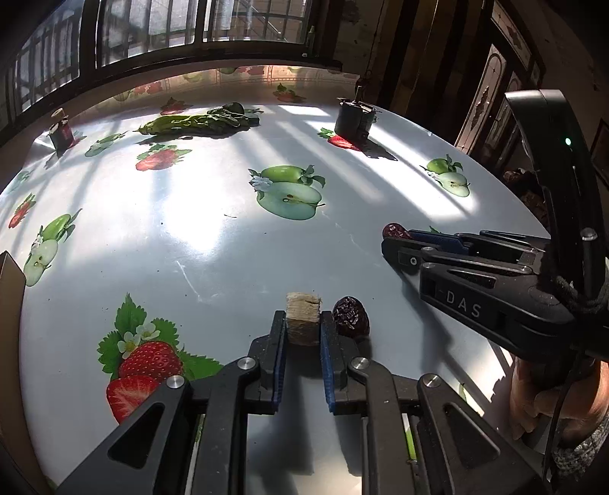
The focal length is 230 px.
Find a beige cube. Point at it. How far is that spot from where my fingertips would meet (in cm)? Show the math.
Where the fingertips would meet: pixel (303, 317), depth ≈ 13.1 cm
Beige cube: pixel (303, 306), depth ≈ 10.9 cm
Ahead = object depth − fingertip depth = 10.9 − 13.1 = -2.2 cm
Right of the fingertips ≈ 0.0 cm
Down from the fingertips ≈ -1.1 cm
Distance = √(ahead² + right² + down²) = √((-2.2)² + 0.0² + (-1.1)²) = 2.5 cm
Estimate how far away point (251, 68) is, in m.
0.40
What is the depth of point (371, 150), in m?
0.32
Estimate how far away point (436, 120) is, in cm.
109.2
